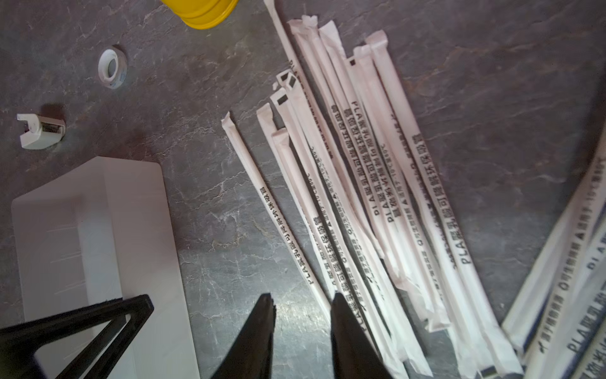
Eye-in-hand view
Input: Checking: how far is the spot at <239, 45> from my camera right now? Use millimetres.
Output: 215 millimetres
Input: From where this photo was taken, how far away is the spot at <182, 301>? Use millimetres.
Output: 237 millimetres
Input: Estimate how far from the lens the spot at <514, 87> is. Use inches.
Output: 6 inches
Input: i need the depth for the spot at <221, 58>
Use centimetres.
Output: 22 centimetres
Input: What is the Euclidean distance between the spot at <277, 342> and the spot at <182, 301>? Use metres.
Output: 0.12 metres
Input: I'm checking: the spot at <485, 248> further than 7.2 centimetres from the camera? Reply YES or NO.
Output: YES
